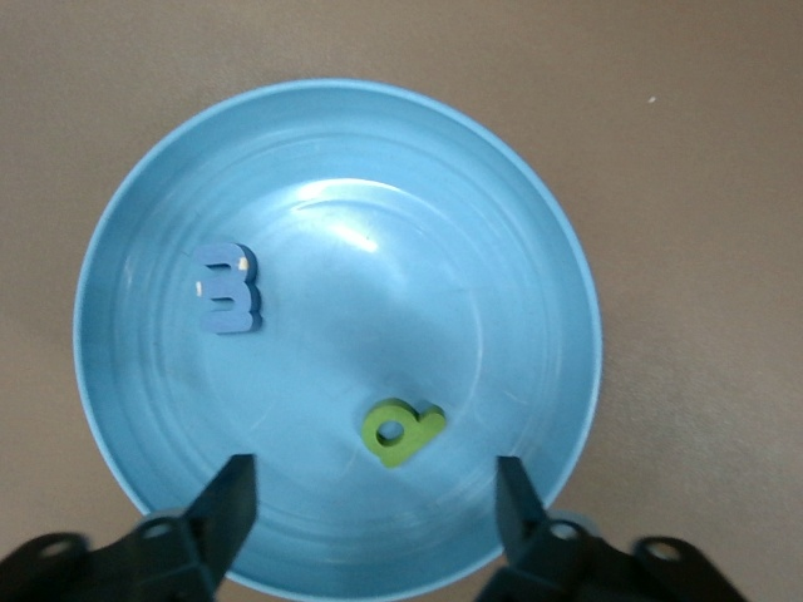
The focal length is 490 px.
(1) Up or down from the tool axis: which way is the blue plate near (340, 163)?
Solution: up
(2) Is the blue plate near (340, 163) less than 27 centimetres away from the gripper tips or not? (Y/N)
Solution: Y
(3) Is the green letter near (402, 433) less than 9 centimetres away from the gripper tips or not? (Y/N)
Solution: Y
